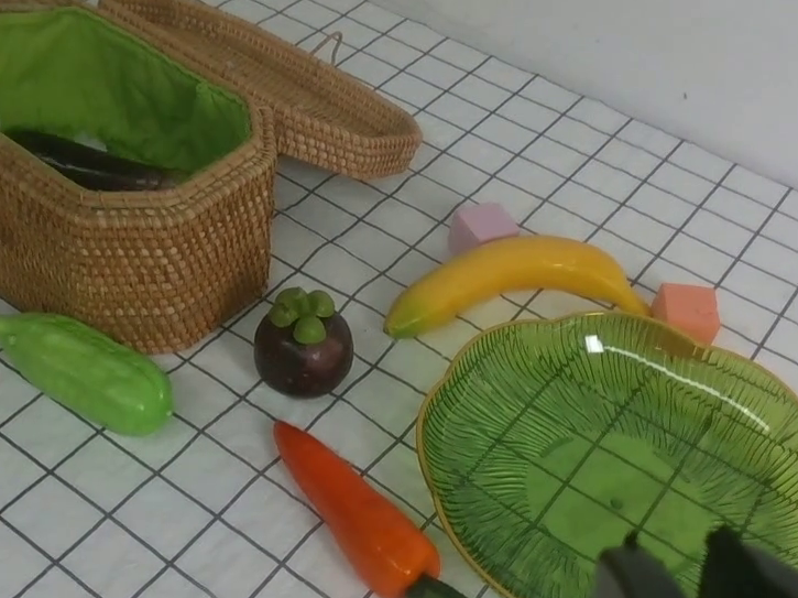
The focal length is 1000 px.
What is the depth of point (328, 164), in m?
0.704
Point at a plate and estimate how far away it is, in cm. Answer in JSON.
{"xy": [608, 431], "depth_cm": 64.0}
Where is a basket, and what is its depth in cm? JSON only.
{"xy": [143, 260], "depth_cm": 59.2}
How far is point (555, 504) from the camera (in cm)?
59.8
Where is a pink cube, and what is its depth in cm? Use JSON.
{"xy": [481, 221], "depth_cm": 72.4}
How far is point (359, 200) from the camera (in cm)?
78.5
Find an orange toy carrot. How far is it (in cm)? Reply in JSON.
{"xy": [393, 557], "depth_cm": 52.5}
